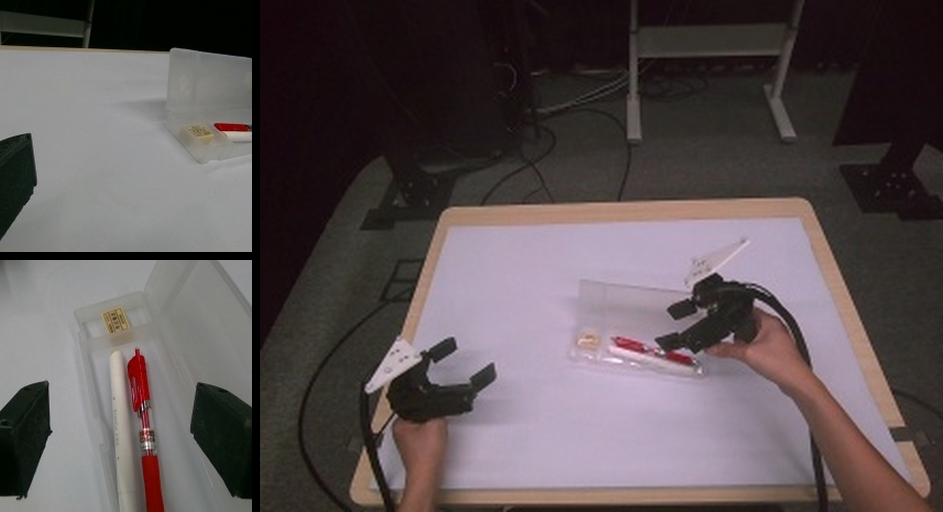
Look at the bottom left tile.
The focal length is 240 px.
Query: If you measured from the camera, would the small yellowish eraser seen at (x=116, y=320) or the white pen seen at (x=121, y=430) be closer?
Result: white pen
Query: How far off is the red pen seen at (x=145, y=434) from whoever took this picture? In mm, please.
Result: 177
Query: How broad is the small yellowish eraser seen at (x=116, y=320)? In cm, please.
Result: 2.1
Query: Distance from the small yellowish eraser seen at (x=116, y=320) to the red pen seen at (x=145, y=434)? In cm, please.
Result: 11.4
